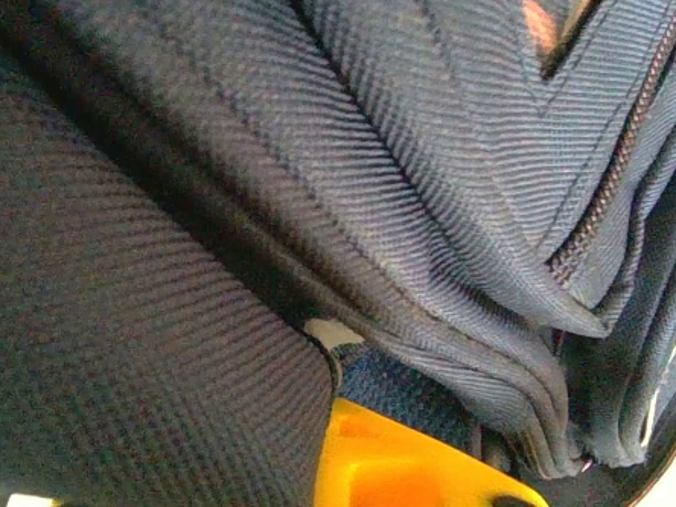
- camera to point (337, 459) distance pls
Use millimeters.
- Somewhere near 73 millimeters.
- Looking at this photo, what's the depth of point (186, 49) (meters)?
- 0.061 meters from the camera.
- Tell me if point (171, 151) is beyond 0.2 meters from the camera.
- Nope
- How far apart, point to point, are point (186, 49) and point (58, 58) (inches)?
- roughly 0.5 inches
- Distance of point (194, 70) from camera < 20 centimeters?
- Yep
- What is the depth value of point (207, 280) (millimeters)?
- I'd say 70 millimeters.
